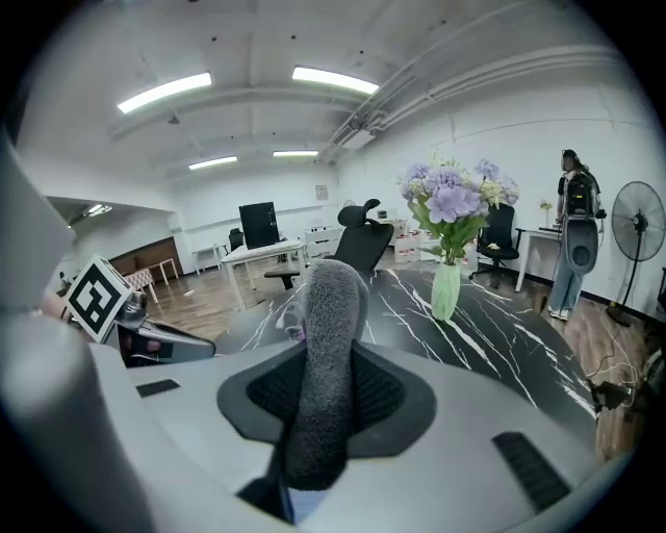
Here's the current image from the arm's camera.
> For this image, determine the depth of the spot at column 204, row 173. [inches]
The depth is 143.6 inches.
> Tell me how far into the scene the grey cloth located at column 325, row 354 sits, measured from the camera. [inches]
Somewhere near 3.4 inches.
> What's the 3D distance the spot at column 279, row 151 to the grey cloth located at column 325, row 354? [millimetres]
approx 4720 millimetres
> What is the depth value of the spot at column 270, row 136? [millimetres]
About 3412 millimetres from the camera.
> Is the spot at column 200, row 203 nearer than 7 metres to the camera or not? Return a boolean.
true
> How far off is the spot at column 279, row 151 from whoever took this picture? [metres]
Close to 3.465 metres.
